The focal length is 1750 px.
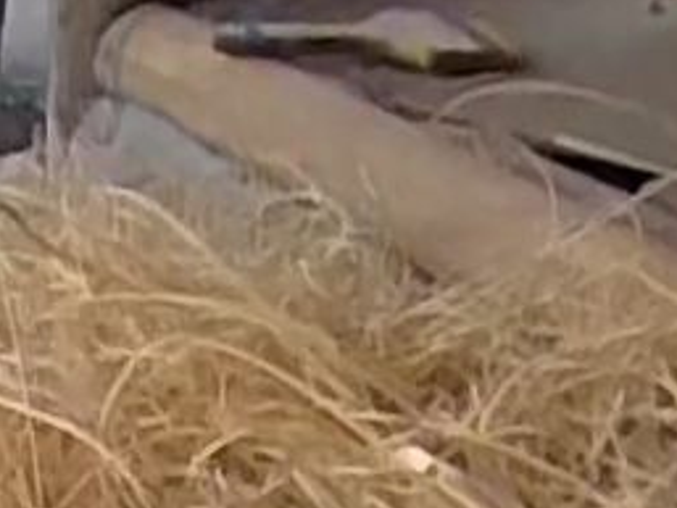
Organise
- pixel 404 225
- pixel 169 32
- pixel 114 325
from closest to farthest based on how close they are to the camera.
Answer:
pixel 114 325
pixel 404 225
pixel 169 32

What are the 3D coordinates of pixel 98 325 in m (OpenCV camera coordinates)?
(-0.130, 0.039, 0.947)

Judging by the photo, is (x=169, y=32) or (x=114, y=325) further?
(x=169, y=32)

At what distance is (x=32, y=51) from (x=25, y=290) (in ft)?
3.094

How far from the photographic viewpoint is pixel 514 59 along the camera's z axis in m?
1.322

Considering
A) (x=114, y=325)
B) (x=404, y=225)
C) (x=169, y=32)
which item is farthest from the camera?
(x=169, y=32)

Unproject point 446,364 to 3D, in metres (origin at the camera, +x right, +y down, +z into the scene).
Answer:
(0.058, 0.060, 0.959)

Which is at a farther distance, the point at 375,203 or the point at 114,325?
the point at 375,203

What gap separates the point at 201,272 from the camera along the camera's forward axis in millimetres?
970

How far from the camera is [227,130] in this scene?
1.188 m

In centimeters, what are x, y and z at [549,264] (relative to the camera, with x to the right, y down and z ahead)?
(11.3, 0.6, 95.9)

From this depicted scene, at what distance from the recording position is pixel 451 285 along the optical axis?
3.258ft

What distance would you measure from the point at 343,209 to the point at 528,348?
0.178 m

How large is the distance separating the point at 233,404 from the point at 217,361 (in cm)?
2.5

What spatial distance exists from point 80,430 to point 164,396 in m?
0.048

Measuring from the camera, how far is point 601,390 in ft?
2.910

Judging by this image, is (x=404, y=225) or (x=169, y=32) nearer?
(x=404, y=225)

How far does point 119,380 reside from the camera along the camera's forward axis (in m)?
0.898

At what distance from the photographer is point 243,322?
88.9cm

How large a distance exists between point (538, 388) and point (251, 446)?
0.485ft

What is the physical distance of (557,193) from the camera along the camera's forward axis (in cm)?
101.3

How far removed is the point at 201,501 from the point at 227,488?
0.049ft

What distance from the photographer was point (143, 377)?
35.38 inches
